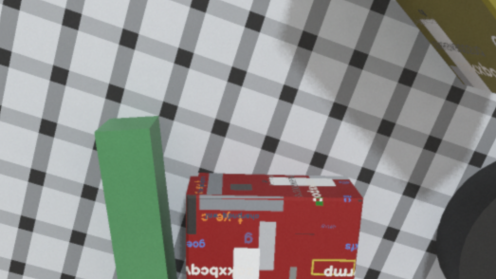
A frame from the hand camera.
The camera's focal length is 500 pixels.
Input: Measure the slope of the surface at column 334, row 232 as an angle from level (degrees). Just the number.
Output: 0
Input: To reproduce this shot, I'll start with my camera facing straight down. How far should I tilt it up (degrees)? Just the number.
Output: 13
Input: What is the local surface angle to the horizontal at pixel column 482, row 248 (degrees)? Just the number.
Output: 0
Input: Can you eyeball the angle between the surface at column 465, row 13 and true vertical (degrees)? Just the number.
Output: 0
